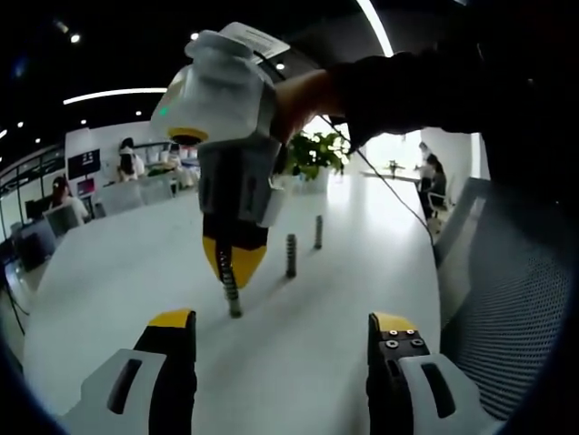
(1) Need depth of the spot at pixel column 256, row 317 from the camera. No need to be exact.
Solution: 185 mm
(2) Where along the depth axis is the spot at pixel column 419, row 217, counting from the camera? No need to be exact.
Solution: 515 mm
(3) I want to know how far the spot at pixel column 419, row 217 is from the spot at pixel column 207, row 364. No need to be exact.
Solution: 640 mm
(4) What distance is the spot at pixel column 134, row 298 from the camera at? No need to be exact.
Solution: 184 mm
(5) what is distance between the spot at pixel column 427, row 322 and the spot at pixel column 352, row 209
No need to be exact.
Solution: 490 mm
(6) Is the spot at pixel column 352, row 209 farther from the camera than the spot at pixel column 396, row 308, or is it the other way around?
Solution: the spot at pixel column 352, row 209
